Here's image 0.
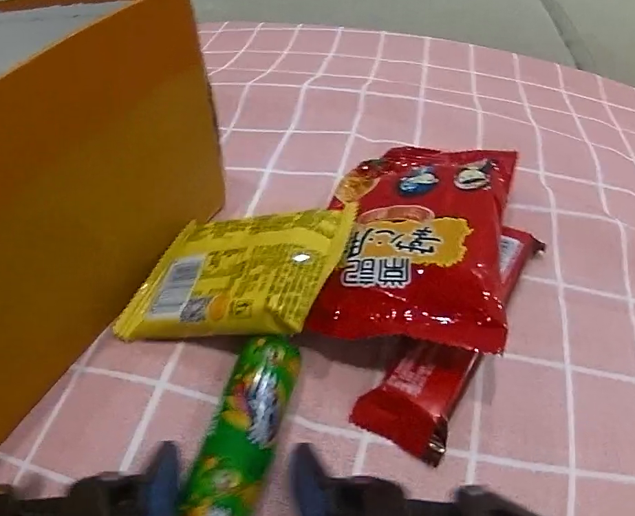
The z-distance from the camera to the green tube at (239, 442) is 147 mm.
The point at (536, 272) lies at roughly 225 mm from the camera.
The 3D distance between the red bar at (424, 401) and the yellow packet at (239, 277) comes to 80 mm.
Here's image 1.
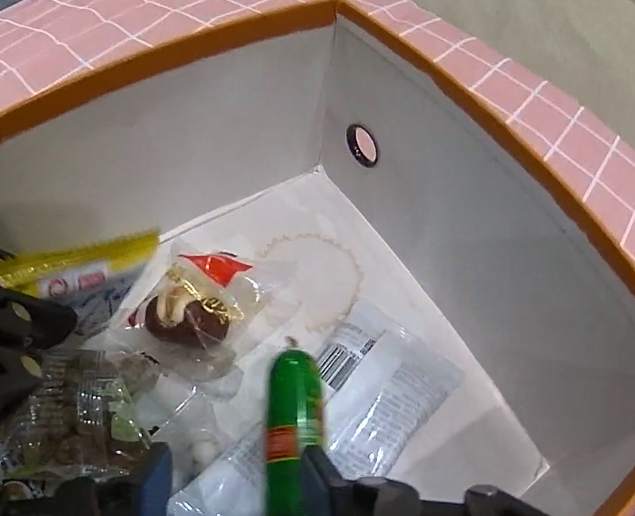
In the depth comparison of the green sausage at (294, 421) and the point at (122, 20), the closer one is the green sausage at (294, 421).
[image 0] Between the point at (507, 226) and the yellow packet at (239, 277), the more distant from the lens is the point at (507, 226).
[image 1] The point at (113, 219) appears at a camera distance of 232 mm.
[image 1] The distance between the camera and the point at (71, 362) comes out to 176 mm.
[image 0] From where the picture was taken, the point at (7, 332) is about 153 mm away.
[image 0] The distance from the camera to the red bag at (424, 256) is 185 mm.
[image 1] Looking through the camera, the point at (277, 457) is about 159 mm away.
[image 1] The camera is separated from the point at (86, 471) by 160 mm.
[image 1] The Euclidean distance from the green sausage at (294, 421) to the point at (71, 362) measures 87 mm.
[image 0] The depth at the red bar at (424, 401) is 165 mm.
